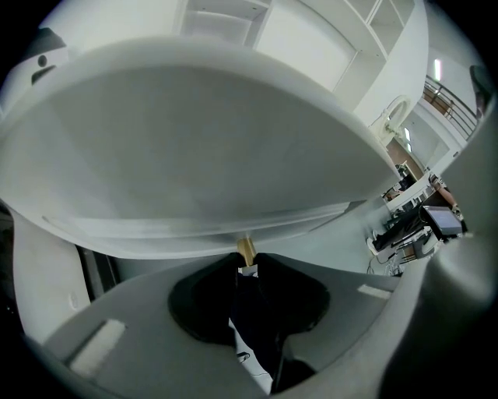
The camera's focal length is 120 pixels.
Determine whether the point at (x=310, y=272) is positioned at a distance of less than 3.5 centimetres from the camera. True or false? false
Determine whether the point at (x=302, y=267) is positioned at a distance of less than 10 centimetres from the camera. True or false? true
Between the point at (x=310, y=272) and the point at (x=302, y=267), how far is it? From the point at (x=302, y=267) to the point at (x=310, y=272) it is 7 millimetres.
